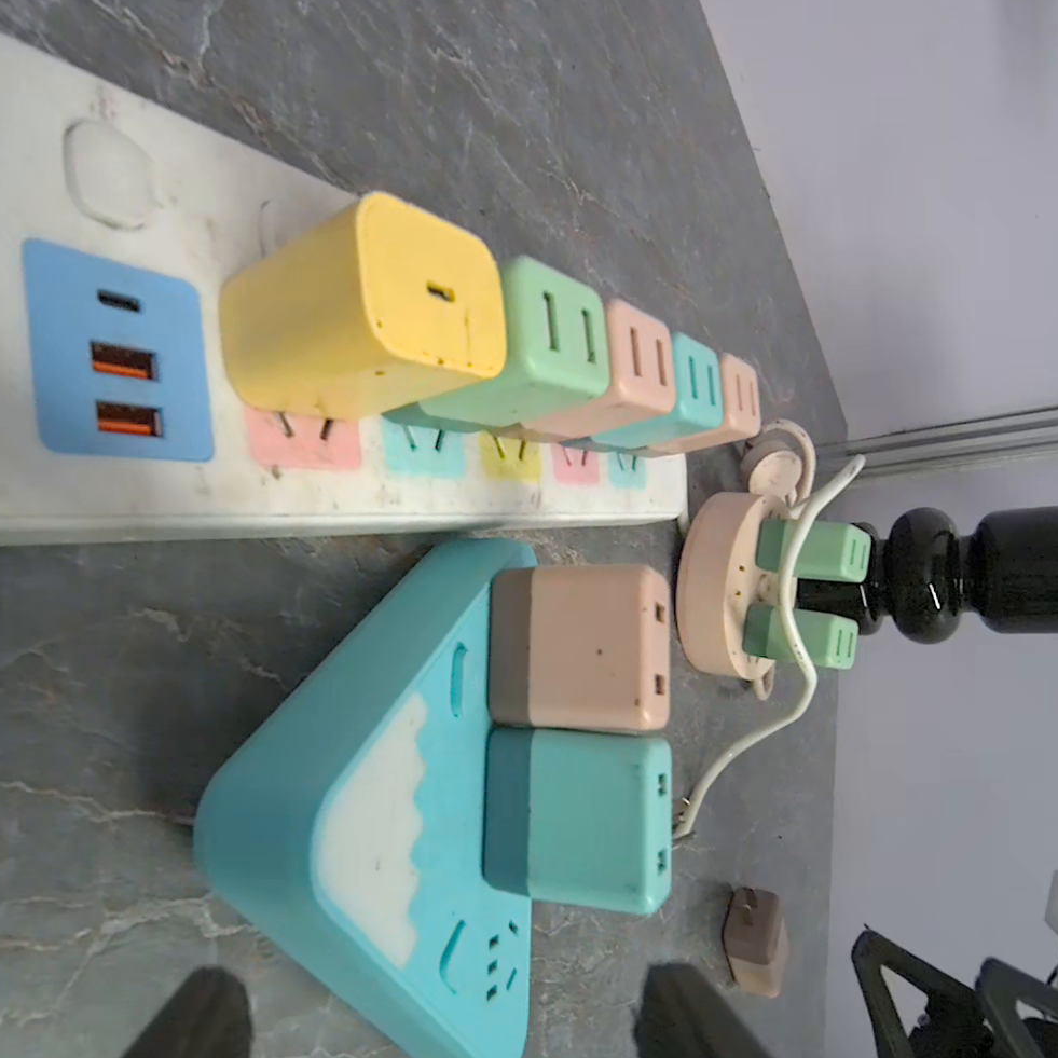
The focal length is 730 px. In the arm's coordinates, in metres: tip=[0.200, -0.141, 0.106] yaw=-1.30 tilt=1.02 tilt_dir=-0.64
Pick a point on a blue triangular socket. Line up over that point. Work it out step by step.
Blue triangular socket: at (362, 829)
Where the gripper would land: (432, 1003)
Offset right in the image ≈ 0.030 m, ignoring height (the point only appears left of the landing spot because of the viewpoint)
Offset up in the image ≈ 0.010 m
Image right, in the arm's axes = (cos(yaw), sin(yaw)) = (cos(-1.30), sin(-1.30)) = (0.267, -0.964)
Image up, in the arm's axes = (-sin(yaw), cos(yaw)) = (0.964, 0.267)
Move = offset right * image right + offset up * image up = 0.030 * (0.267, -0.964) + 0.010 * (0.964, 0.267) = (0.018, -0.026) m
New position = tip + move = (0.200, -0.141) + (0.018, -0.026) = (0.218, -0.167) m
Distance to move = sqrt(0.018^2 + (-0.026)^2) = 0.032 m
Lined up to begin with (within 0.02 m)? 0.032 >= 0.02, so no
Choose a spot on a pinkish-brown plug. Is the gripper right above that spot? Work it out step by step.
Pinkish-brown plug: at (581, 650)
Where the gripper would land: (432, 1003)
Offset right in the image ≈ 0.094 m
Offset up in the image ≈ 0.044 m
Image right, in the arm's axes = (cos(yaw), sin(yaw)) = (cos(-1.30), sin(-1.30)) = (0.267, -0.964)
Image up, in the arm's axes = (-sin(yaw), cos(yaw)) = (0.964, 0.267)
Move = offset right * image right + offset up * image up = 0.094 * (0.267, -0.964) + 0.044 * (0.964, 0.267) = (0.068, -0.079) m
New position = tip + move = (0.200, -0.141) + (0.068, -0.079) = (0.268, -0.220) m
Distance to move = sqrt(0.068^2 + (-0.079)^2) = 0.104 m
Lined up (within 0.02 m)? 0.104 >= 0.02, so no
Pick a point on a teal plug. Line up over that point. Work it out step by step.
Teal plug: at (581, 823)
Where the gripper would land: (432, 1003)
Offset right in the image ≈ 0.093 m
Offset up in the image ≈ 0.003 m
Image right, in the arm's axes = (cos(yaw), sin(yaw)) = (cos(-1.30), sin(-1.30)) = (0.267, -0.964)
Image up, in the arm's axes = (-sin(yaw), cos(yaw)) = (0.964, 0.267)
Move = offset right * image right + offset up * image up = 0.093 * (0.267, -0.964) + 0.003 * (0.964, 0.267) = (0.028, -0.089) m
New position = tip + move = (0.200, -0.141) + (0.028, -0.089) = (0.228, -0.230) m
Distance to move = sqrt(0.028^2 + (-0.089)^2) = 0.093 m
Lined up to begin with (within 0.02 m)? 0.093 >= 0.02, so no
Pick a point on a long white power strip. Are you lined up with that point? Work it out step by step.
Long white power strip: at (14, 234)
Where the gripper would land: (432, 1003)
Offset right in the image ≈ -0.029 m
Offset up in the image ≈ 0.108 m
Image right, in the arm's axes = (cos(yaw), sin(yaw)) = (cos(-1.30), sin(-1.30)) = (0.267, -0.964)
Image up, in the arm's axes = (-sin(yaw), cos(yaw)) = (0.964, 0.267)
Move = offset right * image right + offset up * image up = -0.029 * (0.267, -0.964) + 0.108 * (0.964, 0.267) = (0.096, 0.057) m
New position = tip + move = (0.200, -0.141) + (0.096, 0.057) = (0.296, -0.084) m
Distance to move = sqrt(0.096^2 + 0.057^2) = 0.112 m
Lined up (within 0.02 m)? 0.112 >= 0.02, so no
